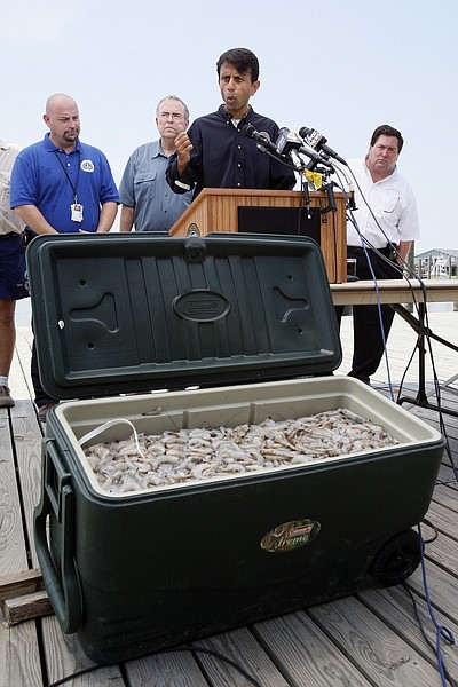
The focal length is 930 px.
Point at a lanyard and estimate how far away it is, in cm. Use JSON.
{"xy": [69, 175], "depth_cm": 405.7}
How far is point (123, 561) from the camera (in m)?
1.980
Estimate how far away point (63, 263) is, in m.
2.372
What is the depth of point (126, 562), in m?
1.987
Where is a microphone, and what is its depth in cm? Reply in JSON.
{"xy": [299, 145], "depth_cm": 305.5}
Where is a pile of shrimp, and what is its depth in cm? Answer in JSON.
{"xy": [229, 449], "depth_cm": 231.9}
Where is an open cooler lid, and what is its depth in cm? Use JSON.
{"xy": [178, 310], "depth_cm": 246.5}
